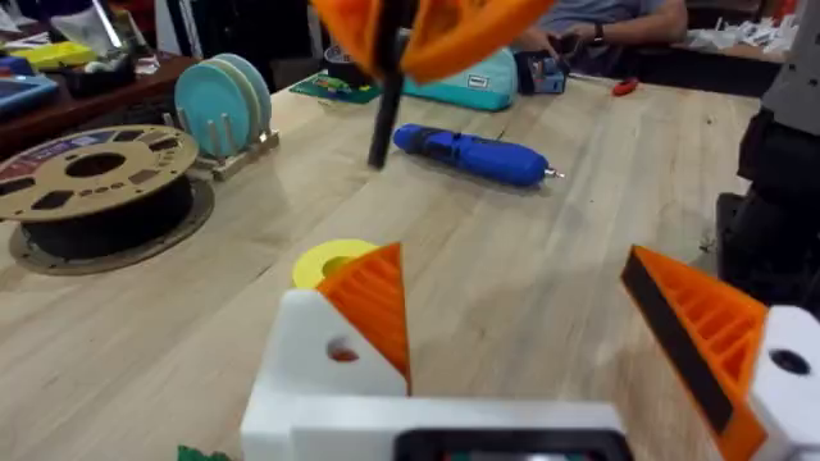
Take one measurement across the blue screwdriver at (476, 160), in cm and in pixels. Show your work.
Physical span ≈ 4.4 cm
Edges: (474, 173), (482, 138)
Apparent span = √((482 - 474)² + (173 - 138)²) = 36 px
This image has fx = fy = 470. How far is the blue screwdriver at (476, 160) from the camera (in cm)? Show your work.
Depth = focal length · physical span / apparent span = 470 · 4.4 / 36 = 57.4 cm
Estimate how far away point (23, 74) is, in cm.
122.4
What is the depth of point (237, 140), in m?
0.600
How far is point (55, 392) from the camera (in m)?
0.338
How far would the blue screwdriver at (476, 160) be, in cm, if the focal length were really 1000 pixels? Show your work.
Depth = focal length · physical span / apparent span = 1000 · 4.4 / 36 = 122.2 cm
